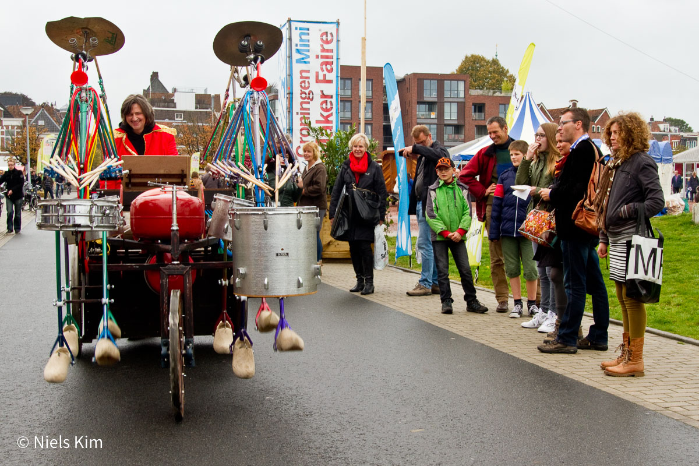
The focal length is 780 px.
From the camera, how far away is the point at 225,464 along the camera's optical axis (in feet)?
13.6

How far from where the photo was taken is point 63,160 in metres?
5.49

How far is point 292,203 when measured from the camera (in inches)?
516

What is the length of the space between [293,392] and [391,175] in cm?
877

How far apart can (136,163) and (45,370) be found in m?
2.27

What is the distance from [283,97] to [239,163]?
14.7 metres

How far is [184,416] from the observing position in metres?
5.06

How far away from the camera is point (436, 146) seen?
34.0 feet

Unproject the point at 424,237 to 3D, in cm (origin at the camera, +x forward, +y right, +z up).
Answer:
(1071, 103, -6)

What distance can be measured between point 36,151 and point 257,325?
72262mm

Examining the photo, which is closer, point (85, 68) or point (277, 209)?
point (277, 209)

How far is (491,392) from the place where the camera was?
5723mm

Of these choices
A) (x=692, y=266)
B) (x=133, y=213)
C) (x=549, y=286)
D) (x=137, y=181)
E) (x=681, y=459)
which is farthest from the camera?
(x=692, y=266)

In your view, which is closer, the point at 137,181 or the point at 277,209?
the point at 277,209

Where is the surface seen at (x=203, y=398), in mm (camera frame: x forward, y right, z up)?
(5520, -1039, -1175)

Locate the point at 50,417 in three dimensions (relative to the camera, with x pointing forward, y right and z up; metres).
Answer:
(5.02, -1.93, -1.19)

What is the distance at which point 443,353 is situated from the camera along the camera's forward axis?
7.08m

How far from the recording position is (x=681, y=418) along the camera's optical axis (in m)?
5.07

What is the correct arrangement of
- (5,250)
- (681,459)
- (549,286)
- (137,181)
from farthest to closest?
(5,250) → (549,286) → (137,181) → (681,459)

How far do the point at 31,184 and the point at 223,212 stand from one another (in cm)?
5022

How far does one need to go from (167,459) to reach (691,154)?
36706 mm

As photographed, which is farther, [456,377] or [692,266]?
[692,266]

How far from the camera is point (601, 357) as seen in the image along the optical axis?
22.8 feet
